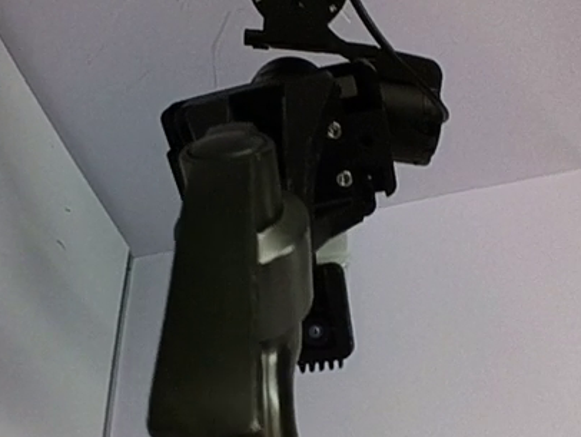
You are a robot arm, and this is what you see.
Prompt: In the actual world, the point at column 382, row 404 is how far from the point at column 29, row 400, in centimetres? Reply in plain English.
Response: The actual distance between the point at column 382, row 404 and the point at column 29, row 400 is close to 46.6 centimetres.

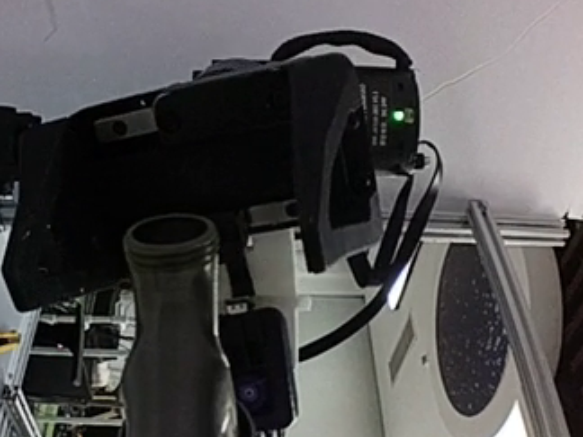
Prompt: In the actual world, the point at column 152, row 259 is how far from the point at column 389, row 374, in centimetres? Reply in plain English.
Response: The actual distance between the point at column 152, row 259 and the point at column 389, row 374 is close to 562.1 centimetres.

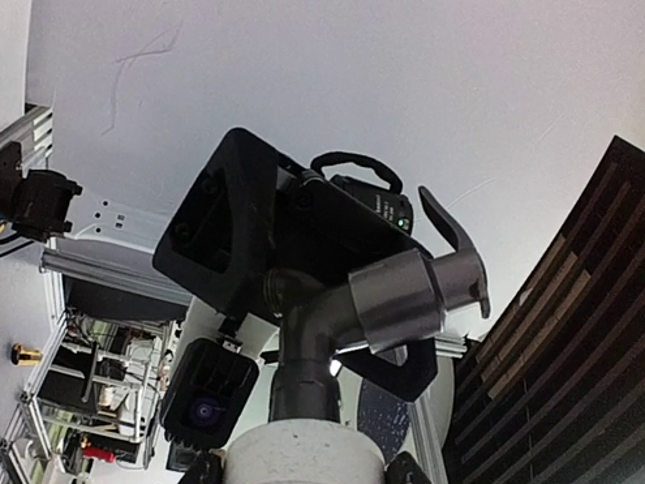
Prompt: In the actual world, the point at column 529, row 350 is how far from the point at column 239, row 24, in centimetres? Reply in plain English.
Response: The actual distance between the point at column 529, row 350 and the point at column 239, row 24 is close to 226.1 centimetres.

